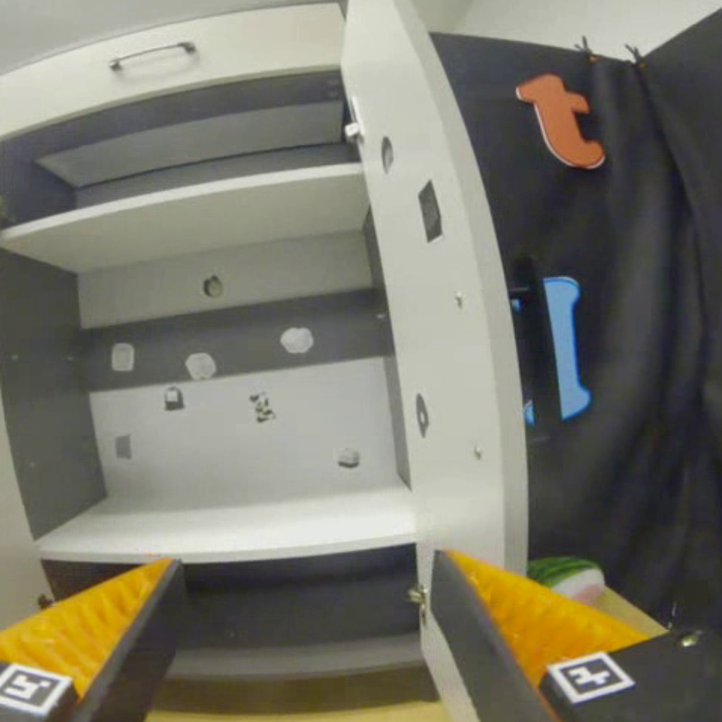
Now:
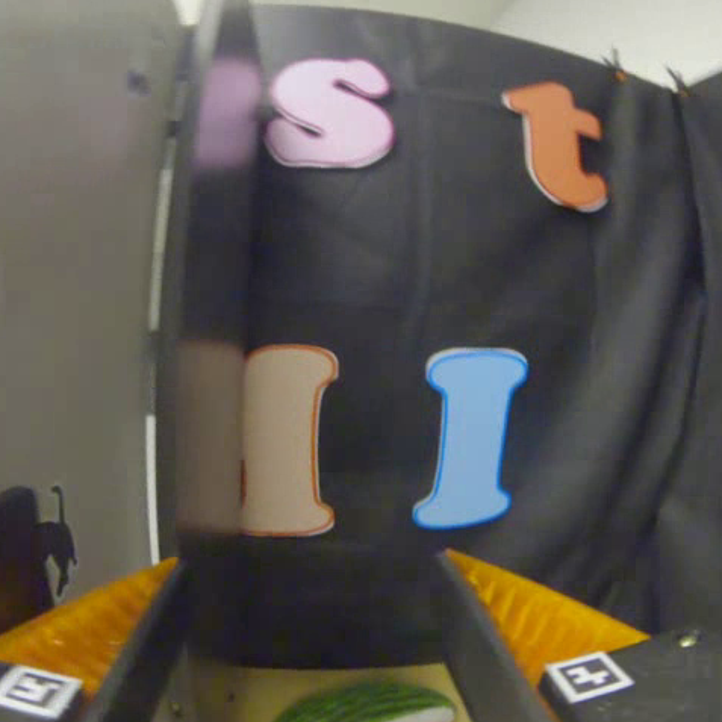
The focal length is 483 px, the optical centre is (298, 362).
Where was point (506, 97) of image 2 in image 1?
[517, 91]
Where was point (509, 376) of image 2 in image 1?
[568, 297]
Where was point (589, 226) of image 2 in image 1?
[597, 180]
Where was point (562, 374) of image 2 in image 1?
[602, 294]
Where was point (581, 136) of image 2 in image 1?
[576, 112]
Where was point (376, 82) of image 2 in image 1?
hidden
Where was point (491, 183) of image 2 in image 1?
[517, 159]
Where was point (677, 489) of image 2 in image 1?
[711, 373]
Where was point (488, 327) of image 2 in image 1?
[544, 265]
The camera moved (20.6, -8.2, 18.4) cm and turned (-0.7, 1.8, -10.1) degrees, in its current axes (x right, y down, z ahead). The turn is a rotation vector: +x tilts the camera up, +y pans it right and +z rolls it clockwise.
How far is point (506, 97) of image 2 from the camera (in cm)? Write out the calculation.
In image 1: (517, 91)
Lens distortion: too large to triangulate
Depth ≈ 65.8 cm
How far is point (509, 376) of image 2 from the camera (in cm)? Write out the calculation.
In image 1: (568, 297)
Lens distortion: too large to triangulate
Depth ≈ 68.2 cm
